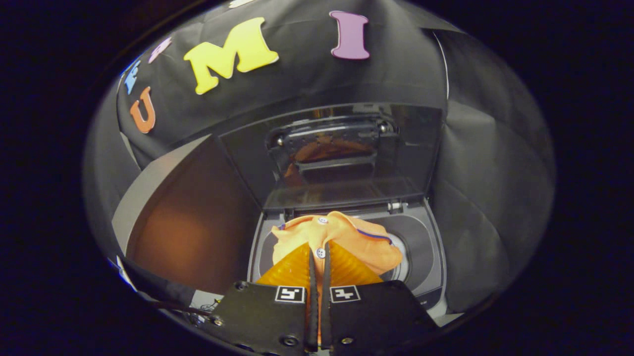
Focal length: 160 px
Which lies at a shorter distance from the camera: pixel <383, 80> or the tall dark panel at pixel <193, 217>?

the tall dark panel at pixel <193, 217>

How far away from the viewer does pixel <274, 88> sit, in cm?

42.9 cm

Estimate depth: pixel <388, 144>. Give it in cm.

21.0 cm

Which is further into the scene, pixel <216, 92> or pixel <348, 269>?

pixel <216, 92>

the depth at pixel <216, 177>, in cm?

25.7 cm

Say how far pixel <383, 80> is from the tall dark panel at pixel <193, 217>. Give it in cm.

66.8 cm

Estimate depth: pixel <229, 77>. Give it in cm.

35.8 cm

How far is pixel <216, 177> away from pixel <348, 269>, in cm?

28.6 cm

